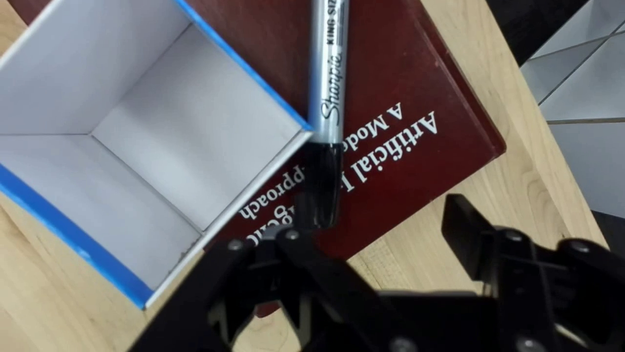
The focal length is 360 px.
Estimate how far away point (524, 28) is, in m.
1.145
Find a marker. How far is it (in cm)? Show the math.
Pixel: (326, 57)
Edge pixels: (308, 112), (343, 115)
Size in pixels = √((343 - 308)² + (115 - 112)²) = 35 px
Physical size ≈ 2.0 cm
Distance = focal length · physical size / size in pixels = 360 · 2.0 / 35 = 20.6 cm
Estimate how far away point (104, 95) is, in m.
0.186
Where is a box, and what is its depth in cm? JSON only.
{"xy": [150, 132], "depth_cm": 21.2}
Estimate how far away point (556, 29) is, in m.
1.148
